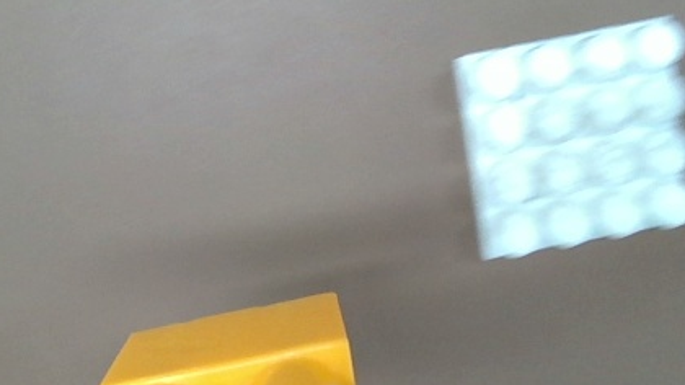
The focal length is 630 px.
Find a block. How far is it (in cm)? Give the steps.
Pixel: (581, 147)
Edge pixels: (469, 159), (681, 119)
Apparent size = √((681 − 469)² + (159 − 119)²) = 216 px
Actual size ≈ 12.8 cm
Distance = focal length × actual size / apparent size = 630 × 12.8 / 216 = 37.3 cm
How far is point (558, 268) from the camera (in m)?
0.403
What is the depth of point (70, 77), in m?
0.383
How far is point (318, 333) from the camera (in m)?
0.162
